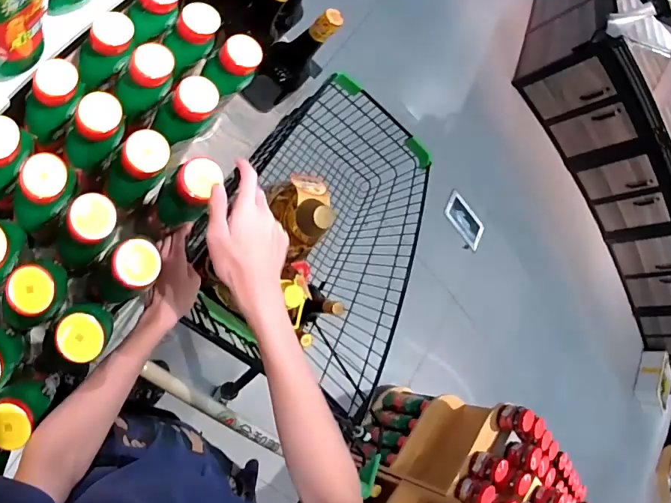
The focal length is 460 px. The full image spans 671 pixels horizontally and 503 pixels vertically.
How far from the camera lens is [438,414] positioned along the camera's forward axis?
5.304 ft

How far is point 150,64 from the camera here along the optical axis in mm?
490

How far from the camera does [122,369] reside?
1.547ft

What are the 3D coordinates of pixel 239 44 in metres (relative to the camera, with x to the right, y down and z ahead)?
(-0.112, -0.274, 0.558)

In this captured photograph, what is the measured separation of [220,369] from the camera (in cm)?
156.9

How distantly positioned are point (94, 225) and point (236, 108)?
440 mm

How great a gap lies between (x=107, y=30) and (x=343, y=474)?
569 mm

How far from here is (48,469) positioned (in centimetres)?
33.0

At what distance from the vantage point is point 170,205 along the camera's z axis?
1.747ft

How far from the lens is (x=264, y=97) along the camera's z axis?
0.885 m

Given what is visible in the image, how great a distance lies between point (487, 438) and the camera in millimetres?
1394

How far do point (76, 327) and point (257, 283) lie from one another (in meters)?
0.192

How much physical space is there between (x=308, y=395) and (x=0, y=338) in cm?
33.6

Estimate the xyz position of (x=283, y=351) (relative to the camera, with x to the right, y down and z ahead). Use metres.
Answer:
(-0.050, 0.100, 0.453)

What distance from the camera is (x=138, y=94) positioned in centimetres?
52.3

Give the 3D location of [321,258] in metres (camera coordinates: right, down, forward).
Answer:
(-0.043, 0.022, 1.369)
